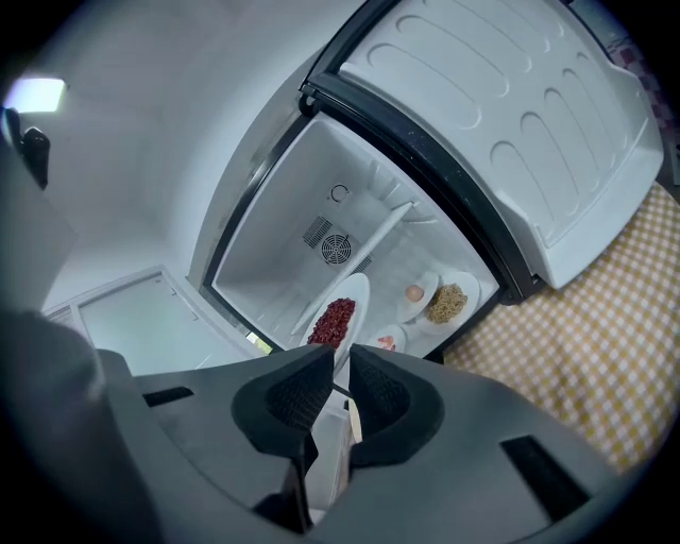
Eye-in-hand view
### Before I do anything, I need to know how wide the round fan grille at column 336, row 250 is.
The width across the round fan grille at column 336, row 250 works out to 3.1 inches.

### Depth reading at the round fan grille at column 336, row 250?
Seen from the camera, the round fan grille at column 336, row 250 lies at a depth of 17.2 inches.

